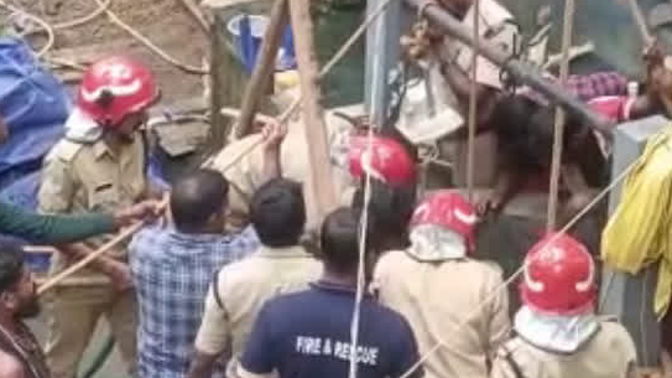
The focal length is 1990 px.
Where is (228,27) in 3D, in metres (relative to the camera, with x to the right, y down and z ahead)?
(-0.55, -0.82, 10.13)

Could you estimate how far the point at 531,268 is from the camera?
642 centimetres

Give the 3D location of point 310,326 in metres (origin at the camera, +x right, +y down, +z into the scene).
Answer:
(-0.08, 0.44, 6.44)

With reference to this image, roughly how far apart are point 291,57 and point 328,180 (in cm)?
287

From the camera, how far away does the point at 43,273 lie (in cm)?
893

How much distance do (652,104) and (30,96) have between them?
3.80 m

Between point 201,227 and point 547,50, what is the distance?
370cm

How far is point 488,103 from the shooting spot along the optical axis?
8440mm

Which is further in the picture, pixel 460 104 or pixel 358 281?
pixel 460 104

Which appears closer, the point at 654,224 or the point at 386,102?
the point at 654,224

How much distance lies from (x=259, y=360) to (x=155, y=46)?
6.54 m

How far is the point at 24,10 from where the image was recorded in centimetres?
1319

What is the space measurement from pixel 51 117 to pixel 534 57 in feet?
8.73

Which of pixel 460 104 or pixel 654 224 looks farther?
pixel 460 104

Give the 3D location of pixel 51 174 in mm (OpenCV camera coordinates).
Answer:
(-1140, -59, 7969)

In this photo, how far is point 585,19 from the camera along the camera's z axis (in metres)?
11.0

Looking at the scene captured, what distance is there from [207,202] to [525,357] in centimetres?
130

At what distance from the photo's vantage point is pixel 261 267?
22.2 feet

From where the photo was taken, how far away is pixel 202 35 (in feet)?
42.8

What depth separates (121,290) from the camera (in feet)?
26.5

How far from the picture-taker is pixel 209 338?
269 inches
